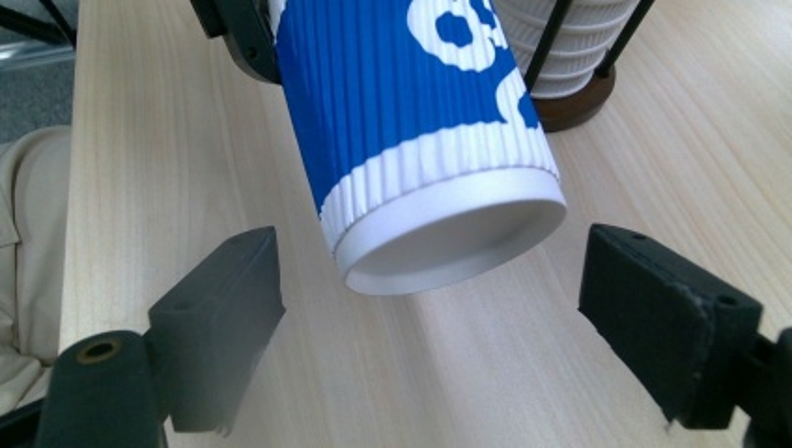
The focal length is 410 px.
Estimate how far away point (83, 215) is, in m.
0.20
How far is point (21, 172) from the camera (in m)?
0.29
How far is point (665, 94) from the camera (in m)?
0.26
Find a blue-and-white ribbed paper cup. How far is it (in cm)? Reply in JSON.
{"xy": [432, 172], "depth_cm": 7.9}
